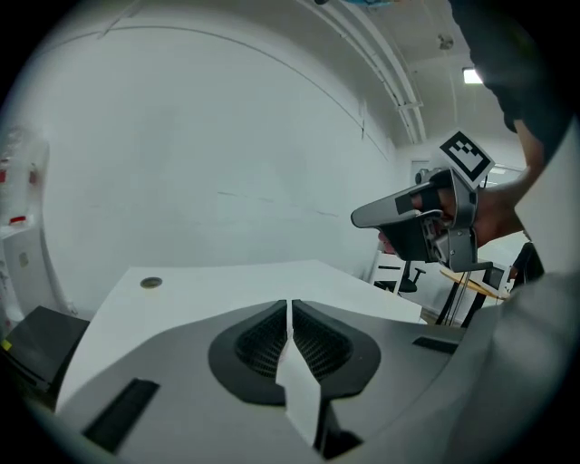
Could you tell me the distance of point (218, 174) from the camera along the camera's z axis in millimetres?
614

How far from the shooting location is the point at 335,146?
1018mm

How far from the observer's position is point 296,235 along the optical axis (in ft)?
3.153

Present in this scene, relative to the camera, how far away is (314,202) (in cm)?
100.0

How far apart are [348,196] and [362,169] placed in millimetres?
421

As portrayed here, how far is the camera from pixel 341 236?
1277 mm

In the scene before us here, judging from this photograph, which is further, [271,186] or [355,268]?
[355,268]

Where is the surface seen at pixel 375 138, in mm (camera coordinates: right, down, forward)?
(1123, -1239, 1400)

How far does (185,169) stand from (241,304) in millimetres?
640

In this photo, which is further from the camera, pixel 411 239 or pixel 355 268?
pixel 355 268

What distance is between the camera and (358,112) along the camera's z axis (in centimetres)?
113.3

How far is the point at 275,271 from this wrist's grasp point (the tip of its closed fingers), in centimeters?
48.9

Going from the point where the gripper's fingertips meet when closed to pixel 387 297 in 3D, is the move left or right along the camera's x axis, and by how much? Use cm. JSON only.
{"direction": "right", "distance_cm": 38.8}

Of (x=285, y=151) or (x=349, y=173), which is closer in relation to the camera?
(x=285, y=151)

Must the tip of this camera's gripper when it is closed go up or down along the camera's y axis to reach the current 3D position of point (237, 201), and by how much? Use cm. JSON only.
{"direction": "up", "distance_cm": 22.1}

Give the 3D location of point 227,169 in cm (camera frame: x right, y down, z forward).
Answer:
(-31.9, -32.4, 63.0)

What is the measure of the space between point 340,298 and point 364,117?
1912 millimetres

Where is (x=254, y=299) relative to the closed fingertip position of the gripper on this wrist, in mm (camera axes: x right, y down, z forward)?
(-109, 139, 256)

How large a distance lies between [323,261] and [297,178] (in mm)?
742

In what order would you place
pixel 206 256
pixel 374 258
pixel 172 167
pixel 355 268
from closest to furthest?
1. pixel 172 167
2. pixel 206 256
3. pixel 355 268
4. pixel 374 258

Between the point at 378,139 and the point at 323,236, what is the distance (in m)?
1.622

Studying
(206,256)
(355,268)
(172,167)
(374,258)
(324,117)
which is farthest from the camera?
(374,258)

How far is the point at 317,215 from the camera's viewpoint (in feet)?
3.416

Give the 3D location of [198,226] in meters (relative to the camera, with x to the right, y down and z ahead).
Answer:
(-0.449, -0.034, 0.608)

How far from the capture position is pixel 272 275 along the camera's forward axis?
53.1 cm

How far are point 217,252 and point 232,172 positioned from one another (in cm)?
43.0

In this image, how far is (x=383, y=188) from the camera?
1699 millimetres
